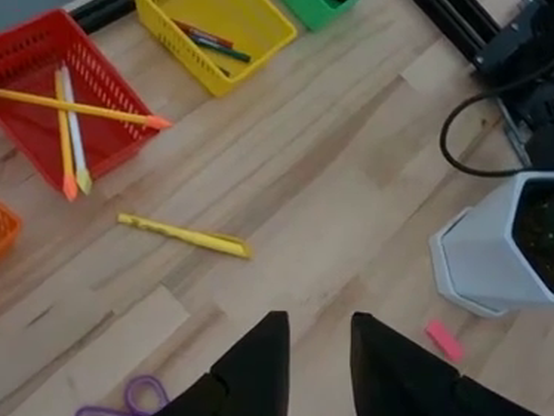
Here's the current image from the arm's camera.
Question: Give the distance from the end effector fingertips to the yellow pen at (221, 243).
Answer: ~0.386 m

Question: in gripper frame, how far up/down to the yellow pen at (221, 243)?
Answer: Down 0.099 m

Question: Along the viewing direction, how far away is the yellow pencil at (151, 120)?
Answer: ~0.432 m

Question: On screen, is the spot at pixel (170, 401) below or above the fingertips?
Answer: Below

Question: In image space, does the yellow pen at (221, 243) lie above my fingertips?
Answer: Yes

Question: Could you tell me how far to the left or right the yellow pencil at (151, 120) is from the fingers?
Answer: Left 0.129 m

